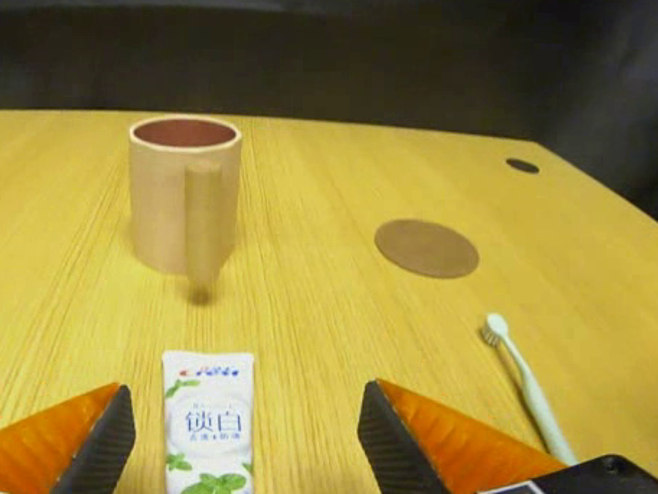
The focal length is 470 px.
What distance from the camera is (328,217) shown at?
0.41 m

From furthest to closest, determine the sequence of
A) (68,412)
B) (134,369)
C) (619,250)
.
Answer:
(619,250), (134,369), (68,412)

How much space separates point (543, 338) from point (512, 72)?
21.94 inches

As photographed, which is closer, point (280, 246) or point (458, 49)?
point (280, 246)

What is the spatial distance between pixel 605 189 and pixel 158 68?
713 mm

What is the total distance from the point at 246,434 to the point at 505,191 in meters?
0.46

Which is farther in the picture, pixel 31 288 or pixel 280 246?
pixel 280 246

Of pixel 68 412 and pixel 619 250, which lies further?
pixel 619 250

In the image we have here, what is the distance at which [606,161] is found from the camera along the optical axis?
2.339ft

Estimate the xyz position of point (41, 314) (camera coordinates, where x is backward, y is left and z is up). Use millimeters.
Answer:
(-241, 174, -51)

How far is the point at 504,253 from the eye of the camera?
1.323 feet

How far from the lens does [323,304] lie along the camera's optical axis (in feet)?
1.01

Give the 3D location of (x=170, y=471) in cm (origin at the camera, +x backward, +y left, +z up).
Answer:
(-17.8, 6.6, -11.7)

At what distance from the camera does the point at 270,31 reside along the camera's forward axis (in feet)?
1.89

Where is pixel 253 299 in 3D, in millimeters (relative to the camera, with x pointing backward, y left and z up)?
(-298, 49, -40)

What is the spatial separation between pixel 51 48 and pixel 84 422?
0.66 m

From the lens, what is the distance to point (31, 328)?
230 millimetres

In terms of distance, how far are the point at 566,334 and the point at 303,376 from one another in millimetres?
203

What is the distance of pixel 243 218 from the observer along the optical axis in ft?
1.27

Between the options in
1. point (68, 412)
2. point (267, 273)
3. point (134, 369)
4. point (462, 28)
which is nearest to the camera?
point (68, 412)

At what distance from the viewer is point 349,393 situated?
0.799 ft

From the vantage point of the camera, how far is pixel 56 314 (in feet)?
0.81

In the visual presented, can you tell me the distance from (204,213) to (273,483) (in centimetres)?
16.9
